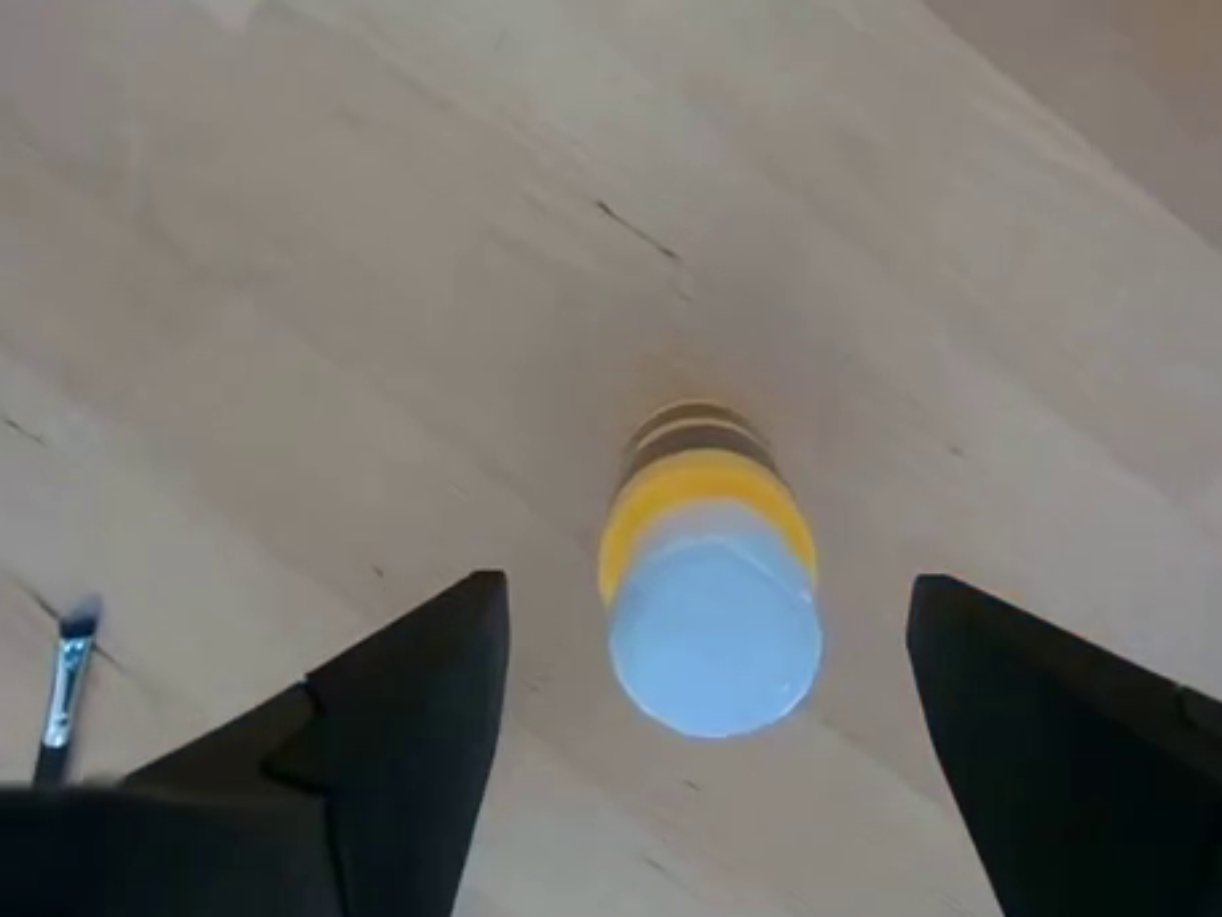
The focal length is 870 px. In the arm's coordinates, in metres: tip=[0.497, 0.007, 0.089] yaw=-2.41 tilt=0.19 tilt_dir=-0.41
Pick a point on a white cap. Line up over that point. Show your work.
White cap: pixel (708, 591)
Spot straight below the gripper: (720, 610)
Gap right in the picture ≈ -0.002 m
Gap up in the picture ≈ 0.003 m
Picture right, in the arm's axes = (cos(yaw), sin(yaw)) = (cos(-2.41), sin(-2.41)) = (-0.744, -0.668)
Picture up, in the arm's axes = (-sin(yaw), cos(yaw)) = (0.668, -0.744)
Move = gap right · picture right + gap up · picture up = -0.002 · (-0.744, -0.668) + 0.003 · (0.668, -0.744) = (0.003, -0.001) m
Target = tip + move = (0.497, 0.007) + (0.003, -0.001) = (0.500, 0.006) m
Length of the move = √(0.003² + (-0.001)²) = 0.003 m
Lined up to begin with (within 0.02 m)? 0.003 < 0.02, so yes
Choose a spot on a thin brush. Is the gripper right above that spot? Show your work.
Thin brush: pixel (65, 682)
Spot straight below the gripper: (720, 610)
Gap right in the picture ≈ -0.163 m
Gap up in the picture ≈ -0.059 m
Picture right, in the arm's axes = (cos(yaw), sin(yaw)) = (cos(-2.41), sin(-2.41)) = (-0.744, -0.668)
Picture up, in the arm's axes = (-sin(yaw), cos(yaw)) = (0.668, -0.744)
Move = gap right · picture right + gap up · picture up = -0.163 · (-0.744, -0.668) + (-0.059) · (0.668, -0.744) = (0.082, 0.153) m
Target = tip + move = (0.497, 0.007) + (0.082, 0.153) = (0.579, 0.160) m
Length of the move = √(0.082² + 0.153²) = 0.174 m
Lined up (within 0.02 m)? 0.174 ≥ 0.02, so no
